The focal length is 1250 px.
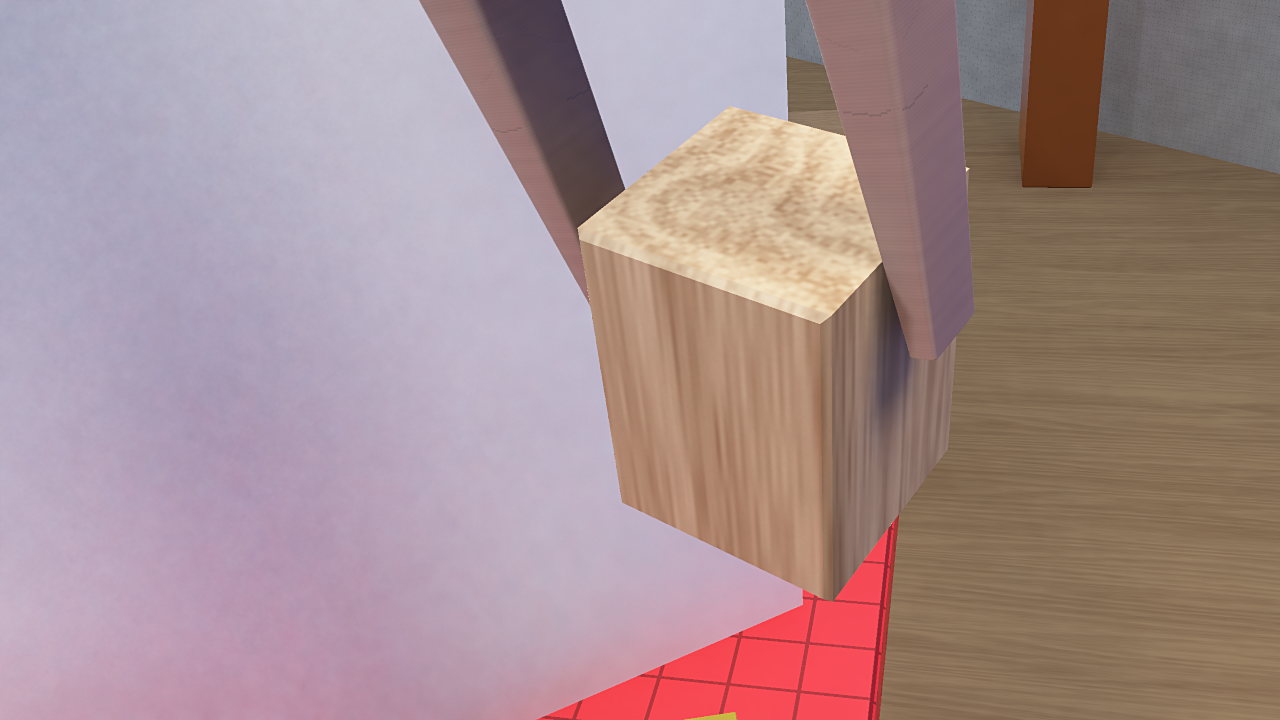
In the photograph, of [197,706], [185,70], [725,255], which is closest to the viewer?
[725,255]

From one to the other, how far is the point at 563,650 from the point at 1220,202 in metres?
2.593

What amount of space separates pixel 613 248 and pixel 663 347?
1.8 centimetres

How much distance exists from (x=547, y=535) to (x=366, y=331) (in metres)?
0.097

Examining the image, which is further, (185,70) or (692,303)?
(185,70)

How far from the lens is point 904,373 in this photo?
0.648ft

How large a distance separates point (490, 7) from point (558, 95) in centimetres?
1.9

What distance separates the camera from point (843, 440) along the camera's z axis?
0.186m

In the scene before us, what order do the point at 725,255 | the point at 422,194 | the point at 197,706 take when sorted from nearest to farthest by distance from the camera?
the point at 725,255, the point at 422,194, the point at 197,706

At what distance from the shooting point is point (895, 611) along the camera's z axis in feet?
5.273

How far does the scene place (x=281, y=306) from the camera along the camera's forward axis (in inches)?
12.93

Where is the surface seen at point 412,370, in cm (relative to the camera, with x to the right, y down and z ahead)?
(-6.5, 0.3, 35.4)

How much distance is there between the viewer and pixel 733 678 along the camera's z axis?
1.441 ft

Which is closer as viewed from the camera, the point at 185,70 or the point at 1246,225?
the point at 185,70

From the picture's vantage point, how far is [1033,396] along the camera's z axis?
6.675 feet

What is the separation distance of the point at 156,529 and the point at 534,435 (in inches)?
4.36

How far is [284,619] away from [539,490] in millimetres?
85

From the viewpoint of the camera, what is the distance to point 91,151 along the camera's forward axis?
29.2cm

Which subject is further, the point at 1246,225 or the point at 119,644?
the point at 1246,225

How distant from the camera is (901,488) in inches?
8.47

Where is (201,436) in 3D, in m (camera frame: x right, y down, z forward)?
(-0.117, 0.020, 0.332)

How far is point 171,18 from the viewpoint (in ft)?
0.946

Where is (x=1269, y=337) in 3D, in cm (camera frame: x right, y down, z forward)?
(107.8, -3.9, 213.5)
